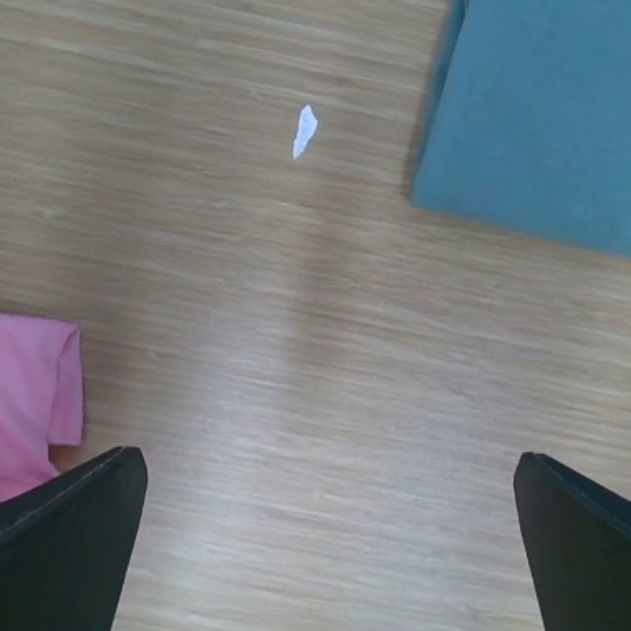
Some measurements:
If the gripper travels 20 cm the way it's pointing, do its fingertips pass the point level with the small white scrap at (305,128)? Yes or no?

no

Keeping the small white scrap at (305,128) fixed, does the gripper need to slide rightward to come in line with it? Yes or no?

no

